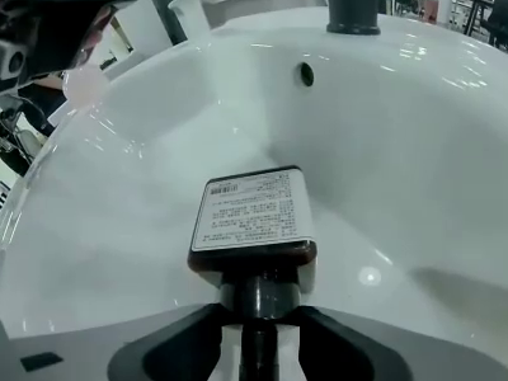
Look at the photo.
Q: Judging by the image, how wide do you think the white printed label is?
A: Maybe 5.6 cm.
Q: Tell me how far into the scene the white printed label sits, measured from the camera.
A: I'd say 9.5 cm.
